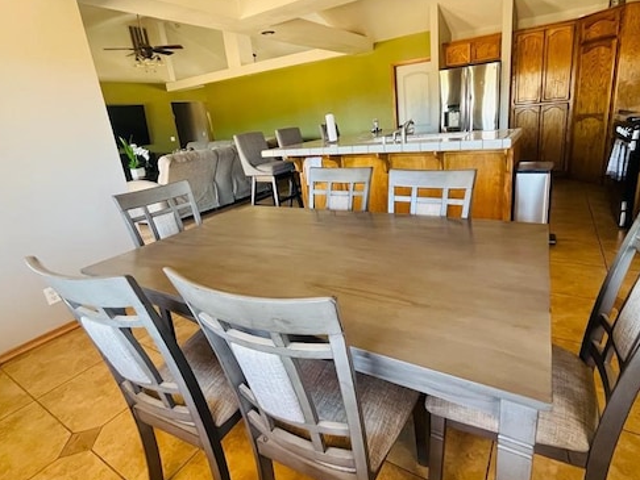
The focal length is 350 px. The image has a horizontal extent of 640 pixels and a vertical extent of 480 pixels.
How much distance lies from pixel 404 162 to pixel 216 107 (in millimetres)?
7165

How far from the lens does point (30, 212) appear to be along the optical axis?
7.45 feet

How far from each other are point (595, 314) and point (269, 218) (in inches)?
58.1

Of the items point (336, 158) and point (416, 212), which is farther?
point (336, 158)

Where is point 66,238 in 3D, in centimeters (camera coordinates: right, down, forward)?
(-165, -2, 244)

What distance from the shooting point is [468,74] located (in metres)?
4.48

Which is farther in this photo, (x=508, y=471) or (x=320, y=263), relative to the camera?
(x=320, y=263)

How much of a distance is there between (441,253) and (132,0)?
2.87m

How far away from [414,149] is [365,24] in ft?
12.6

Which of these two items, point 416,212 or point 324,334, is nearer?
point 324,334

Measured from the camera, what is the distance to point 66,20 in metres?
2.24

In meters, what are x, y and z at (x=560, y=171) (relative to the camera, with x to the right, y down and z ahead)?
(3.47, -0.99, 4.68)

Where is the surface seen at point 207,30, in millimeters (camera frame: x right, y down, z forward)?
(-2372, -4506, 7334)

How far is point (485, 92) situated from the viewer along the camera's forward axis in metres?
4.42

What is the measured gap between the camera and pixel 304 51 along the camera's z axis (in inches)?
228

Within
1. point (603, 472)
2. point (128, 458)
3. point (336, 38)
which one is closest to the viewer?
point (603, 472)

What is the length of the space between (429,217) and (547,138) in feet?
14.2

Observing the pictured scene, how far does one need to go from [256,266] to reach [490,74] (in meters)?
4.50

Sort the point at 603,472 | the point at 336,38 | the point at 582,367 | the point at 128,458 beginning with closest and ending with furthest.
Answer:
the point at 603,472
the point at 582,367
the point at 128,458
the point at 336,38

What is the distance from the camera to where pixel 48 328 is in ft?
8.04

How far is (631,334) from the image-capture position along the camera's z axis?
83 centimetres

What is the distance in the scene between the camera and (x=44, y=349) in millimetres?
2366

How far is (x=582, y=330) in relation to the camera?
1803 millimetres
